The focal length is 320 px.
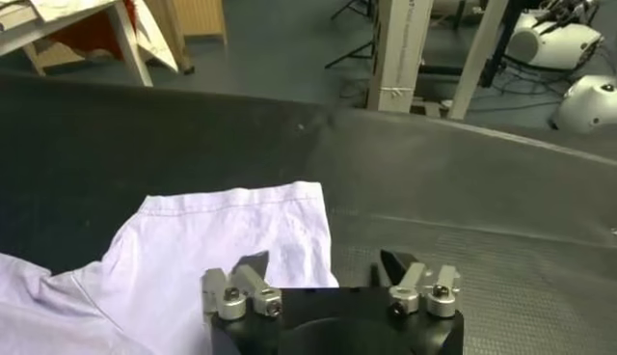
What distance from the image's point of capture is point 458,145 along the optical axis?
326 mm

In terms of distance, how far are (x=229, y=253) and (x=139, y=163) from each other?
149mm

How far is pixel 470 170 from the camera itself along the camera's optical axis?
0.300 meters

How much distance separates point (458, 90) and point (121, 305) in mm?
1342

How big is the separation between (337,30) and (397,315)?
292.5 cm

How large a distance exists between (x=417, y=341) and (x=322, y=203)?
0.151m

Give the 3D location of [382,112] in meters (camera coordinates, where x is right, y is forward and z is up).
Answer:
(0.083, 0.369, 0.082)

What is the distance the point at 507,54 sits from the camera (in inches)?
87.46

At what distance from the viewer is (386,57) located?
3.332 ft

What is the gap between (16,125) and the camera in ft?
1.159

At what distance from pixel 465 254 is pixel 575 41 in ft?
8.409

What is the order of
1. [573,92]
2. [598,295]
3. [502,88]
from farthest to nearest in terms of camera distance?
[502,88], [573,92], [598,295]

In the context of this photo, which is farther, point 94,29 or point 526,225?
point 94,29

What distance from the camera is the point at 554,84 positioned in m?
2.040

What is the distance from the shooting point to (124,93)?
402mm

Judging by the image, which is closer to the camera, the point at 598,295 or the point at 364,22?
the point at 598,295

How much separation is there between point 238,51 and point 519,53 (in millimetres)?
2001

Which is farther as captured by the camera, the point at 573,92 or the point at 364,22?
the point at 364,22

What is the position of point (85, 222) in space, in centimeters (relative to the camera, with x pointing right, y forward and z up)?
(-18.6, 26.0, -3.2)

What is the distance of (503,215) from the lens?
0.262 m

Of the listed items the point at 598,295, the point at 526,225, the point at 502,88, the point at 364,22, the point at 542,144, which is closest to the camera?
the point at 598,295

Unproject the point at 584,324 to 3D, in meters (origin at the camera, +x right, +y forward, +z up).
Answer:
(0.176, 0.202, -0.090)

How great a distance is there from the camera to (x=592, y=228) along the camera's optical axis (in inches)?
9.99
